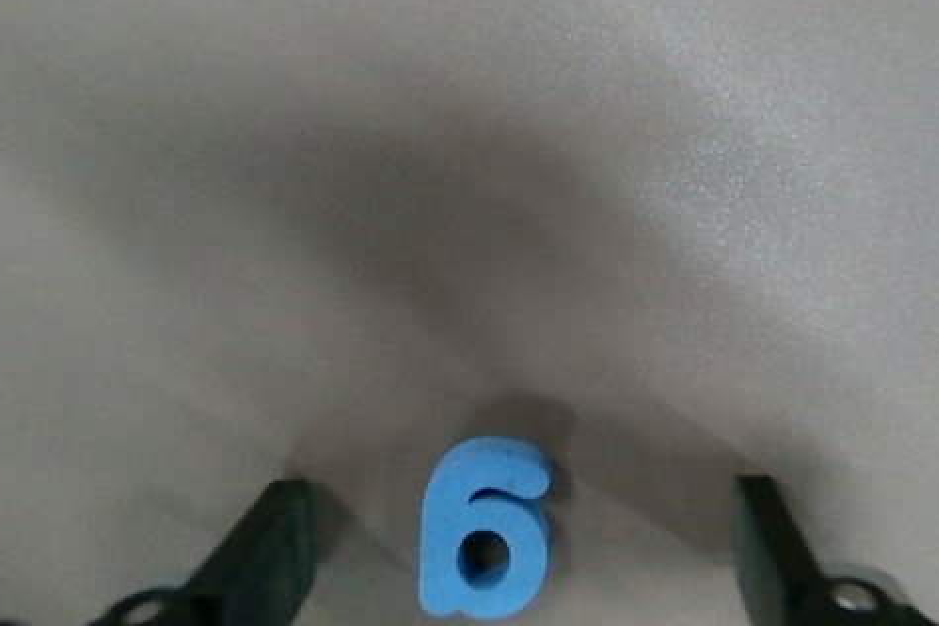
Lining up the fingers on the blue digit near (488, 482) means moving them 0.5 cm to the left and 1.5 cm up.
